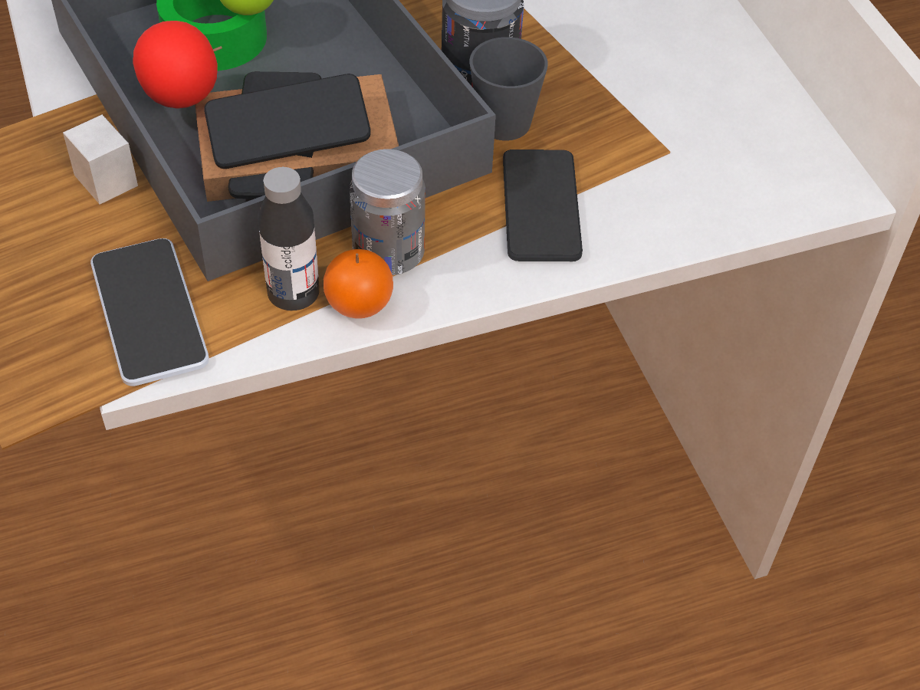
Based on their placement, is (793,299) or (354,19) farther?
(793,299)

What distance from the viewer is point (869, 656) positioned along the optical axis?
180.3cm

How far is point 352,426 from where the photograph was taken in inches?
79.17

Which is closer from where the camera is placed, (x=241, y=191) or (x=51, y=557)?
(x=241, y=191)

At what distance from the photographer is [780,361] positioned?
1.630m

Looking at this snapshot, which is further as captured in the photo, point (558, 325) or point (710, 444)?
point (558, 325)

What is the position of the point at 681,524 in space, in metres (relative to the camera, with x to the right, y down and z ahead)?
(0.314, 0.254, 1.923)

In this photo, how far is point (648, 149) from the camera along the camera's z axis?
1355mm

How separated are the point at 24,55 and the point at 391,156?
0.480m

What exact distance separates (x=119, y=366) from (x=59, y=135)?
31.2cm

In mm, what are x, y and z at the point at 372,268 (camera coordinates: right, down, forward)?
(-76, -66, 1173)

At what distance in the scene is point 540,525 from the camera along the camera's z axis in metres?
1.914

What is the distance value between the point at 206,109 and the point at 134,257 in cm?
16.2

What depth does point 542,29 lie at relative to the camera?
4.815ft

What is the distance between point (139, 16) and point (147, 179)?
0.817 ft

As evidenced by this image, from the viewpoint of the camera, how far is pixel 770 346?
1.646 meters

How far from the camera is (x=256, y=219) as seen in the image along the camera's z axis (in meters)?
1.205
